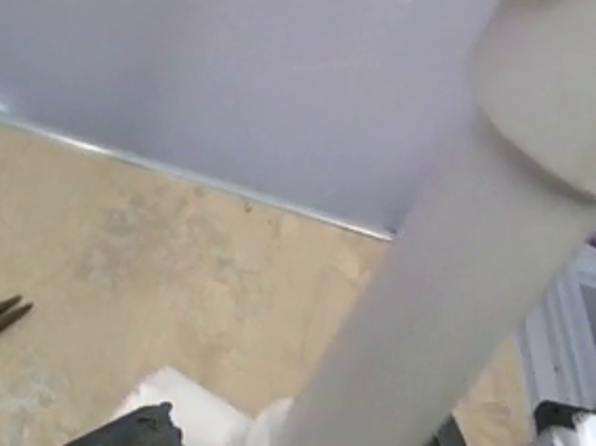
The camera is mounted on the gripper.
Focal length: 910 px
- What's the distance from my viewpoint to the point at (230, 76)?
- 28.5 inches
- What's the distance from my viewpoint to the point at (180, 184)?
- 28.2 inches
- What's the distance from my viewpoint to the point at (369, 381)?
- 6.3 inches
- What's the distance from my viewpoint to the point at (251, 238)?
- 27.6 inches
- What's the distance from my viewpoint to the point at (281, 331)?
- 25.4 inches
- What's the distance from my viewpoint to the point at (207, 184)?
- 28.7 inches
